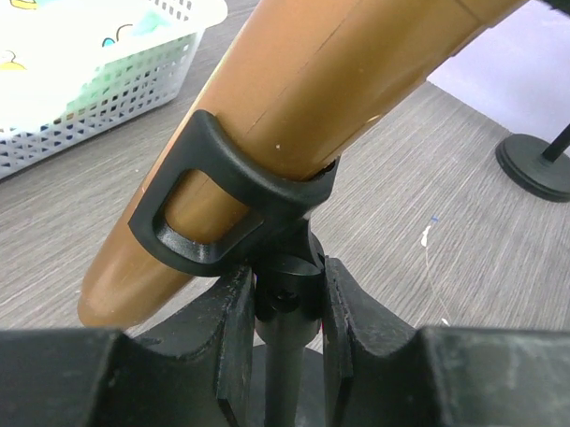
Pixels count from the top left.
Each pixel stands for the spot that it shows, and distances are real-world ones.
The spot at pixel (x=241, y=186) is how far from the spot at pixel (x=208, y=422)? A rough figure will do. 4 centimeters
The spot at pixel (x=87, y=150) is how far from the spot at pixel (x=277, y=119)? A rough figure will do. 33 centimeters
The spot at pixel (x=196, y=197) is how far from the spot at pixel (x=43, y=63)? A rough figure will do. 32 centimeters
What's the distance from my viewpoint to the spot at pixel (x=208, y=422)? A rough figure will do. 6 centimeters
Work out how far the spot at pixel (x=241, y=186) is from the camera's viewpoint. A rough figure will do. 8 centimeters
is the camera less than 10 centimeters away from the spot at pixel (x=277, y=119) yes
